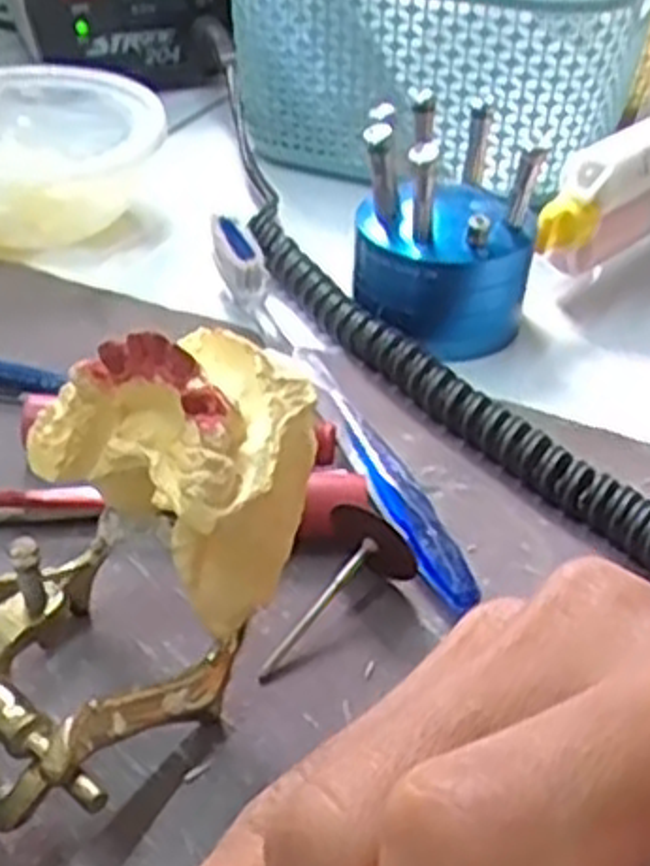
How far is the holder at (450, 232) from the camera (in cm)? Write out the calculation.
Edge pixels: (429, 89), (431, 354)
True size across the view ≈ 8.6 cm
Apparent size = √((431 - 429)² + (354 - 89)²) = 265 px
Focal length ≈ 1120 px
Depth = focal length × true size / apparent size = 1120 × 8.6 / 265 = 36.3 cm
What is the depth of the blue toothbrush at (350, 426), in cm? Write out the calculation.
Edge pixels: (213, 222), (470, 609)
True size across the view ≈ 13.7 cm
Apparent size = √((470 - 213)² + (609 - 222)²) = 465 px
Depth = focal length × true size / apparent size = 1120 × 13.7 / 465 = 33.0 cm
